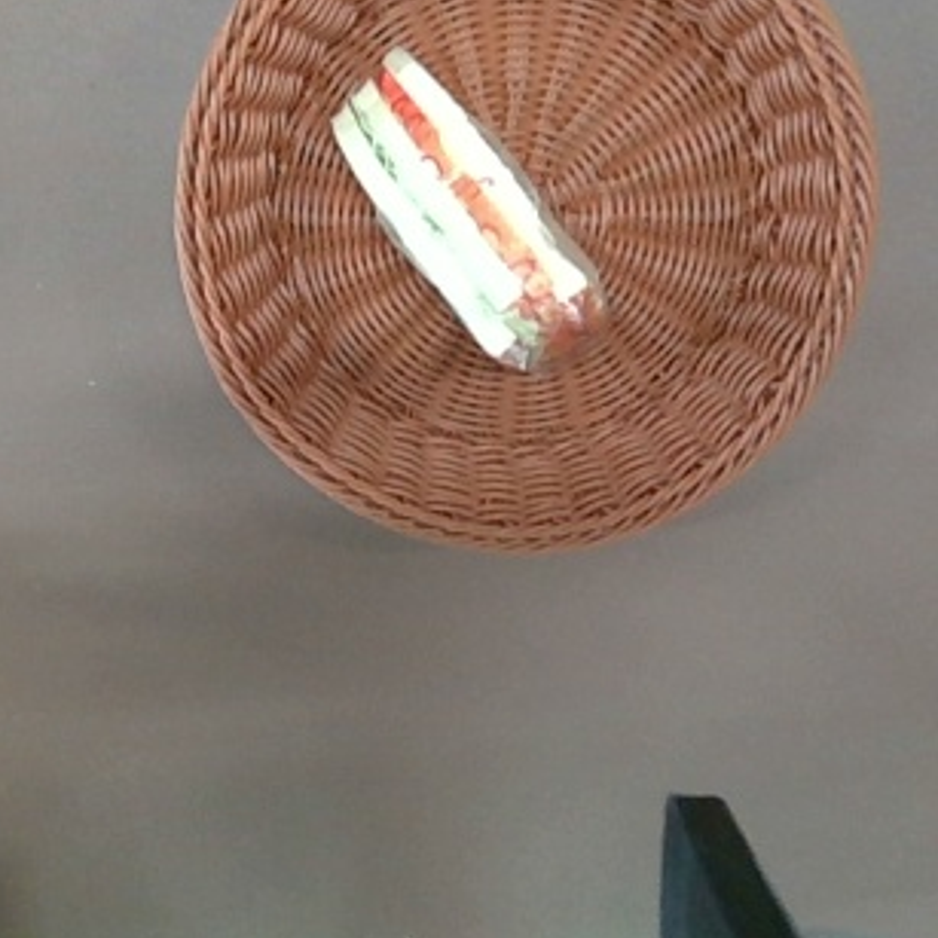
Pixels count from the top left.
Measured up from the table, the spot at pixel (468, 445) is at 2 centimeters.
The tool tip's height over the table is 42 centimeters.
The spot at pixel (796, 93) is 4 centimeters above the table.
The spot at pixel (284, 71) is 3 centimeters above the table.
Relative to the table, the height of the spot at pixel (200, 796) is 0 centimeters.
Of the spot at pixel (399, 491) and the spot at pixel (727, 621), the spot at pixel (727, 621) is lower.
